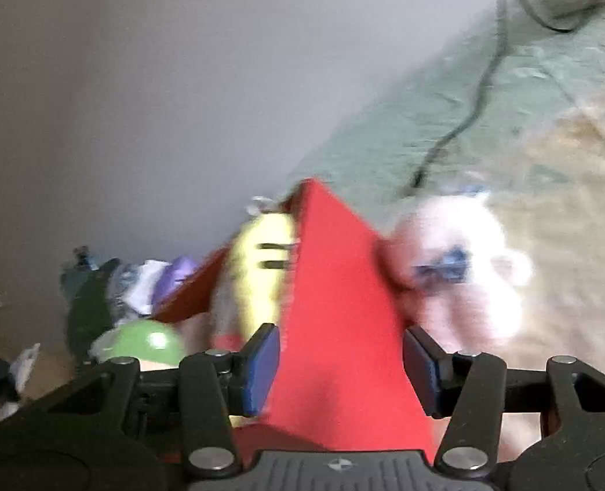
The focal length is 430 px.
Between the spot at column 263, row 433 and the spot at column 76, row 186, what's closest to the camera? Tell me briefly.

The spot at column 263, row 433, it seems.

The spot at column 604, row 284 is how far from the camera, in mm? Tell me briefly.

Roughly 203 millimeters from the viewpoint.

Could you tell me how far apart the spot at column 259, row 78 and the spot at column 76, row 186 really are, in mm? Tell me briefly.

About 602 millimeters.

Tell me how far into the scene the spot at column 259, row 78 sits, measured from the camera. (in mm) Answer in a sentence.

The depth is 660 millimeters.

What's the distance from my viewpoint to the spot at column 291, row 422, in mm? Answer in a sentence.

I'd say 193 millimeters.

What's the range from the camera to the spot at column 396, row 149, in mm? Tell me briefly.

Somewhere near 511 millimeters.

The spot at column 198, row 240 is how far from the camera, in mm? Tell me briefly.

Close to 1011 millimeters.

